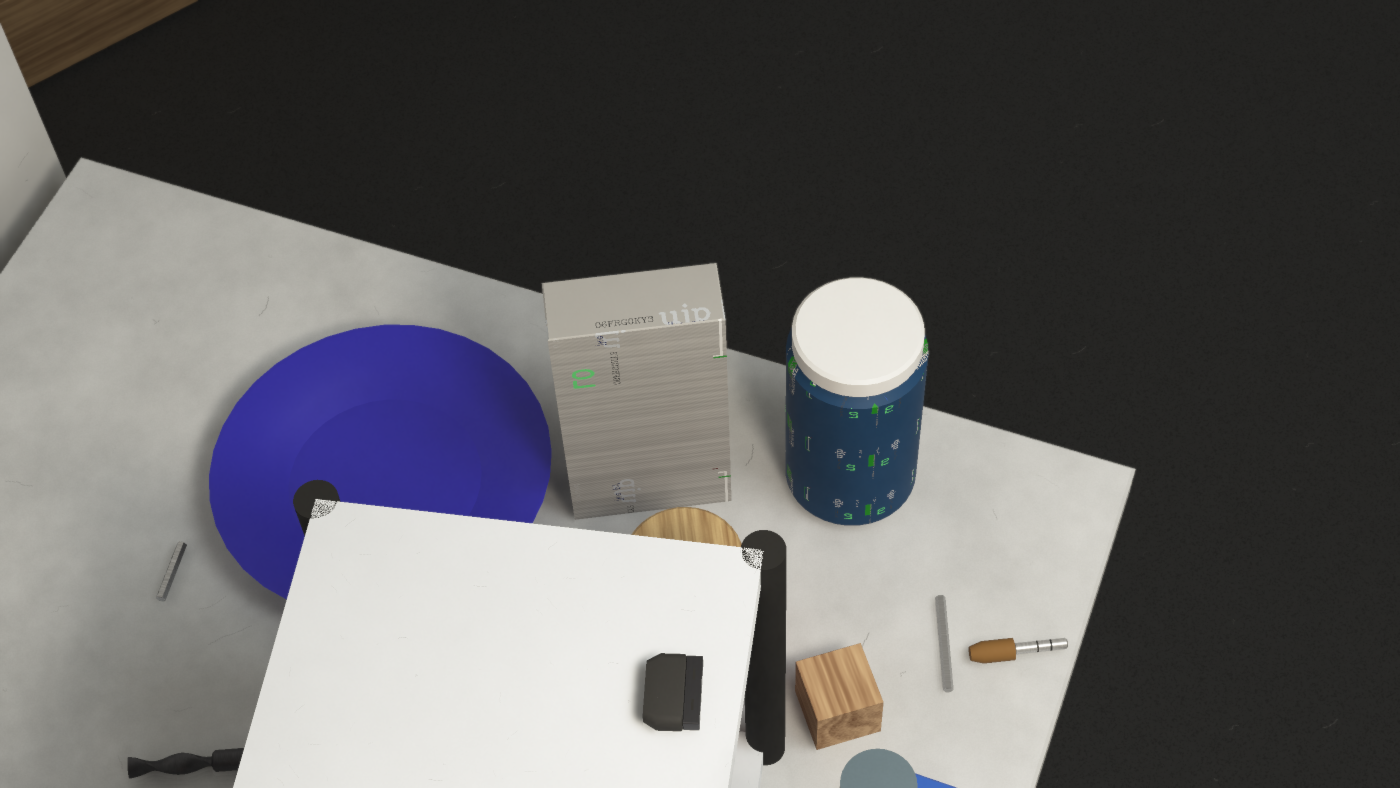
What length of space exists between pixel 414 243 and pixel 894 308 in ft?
3.766

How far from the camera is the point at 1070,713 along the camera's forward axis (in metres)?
1.910

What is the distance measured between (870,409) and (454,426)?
0.280 meters

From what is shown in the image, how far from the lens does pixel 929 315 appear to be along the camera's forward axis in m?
2.155

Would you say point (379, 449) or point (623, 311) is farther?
point (379, 449)

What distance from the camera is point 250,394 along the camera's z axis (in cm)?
128.8

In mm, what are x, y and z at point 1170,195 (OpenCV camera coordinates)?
(486, -205, 2231)

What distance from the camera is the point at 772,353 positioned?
7.005ft

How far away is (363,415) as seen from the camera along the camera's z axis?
1.299 metres

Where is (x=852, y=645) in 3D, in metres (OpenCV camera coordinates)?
(0.082, 0.136, 1.166)

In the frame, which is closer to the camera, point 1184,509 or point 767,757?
point 767,757

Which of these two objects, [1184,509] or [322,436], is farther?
[1184,509]

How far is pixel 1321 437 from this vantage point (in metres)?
2.062

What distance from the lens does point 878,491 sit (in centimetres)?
121.7

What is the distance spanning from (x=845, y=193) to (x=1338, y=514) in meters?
0.594

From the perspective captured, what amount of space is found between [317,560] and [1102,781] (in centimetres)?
105.2

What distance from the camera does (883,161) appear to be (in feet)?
7.440
